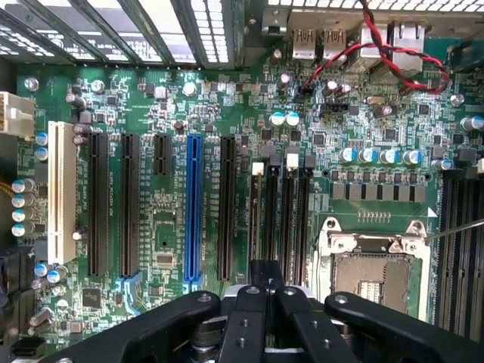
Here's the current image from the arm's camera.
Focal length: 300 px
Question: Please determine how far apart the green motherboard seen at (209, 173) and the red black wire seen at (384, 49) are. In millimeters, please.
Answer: Around 123 millimeters

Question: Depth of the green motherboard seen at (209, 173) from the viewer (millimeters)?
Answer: Around 191 millimeters

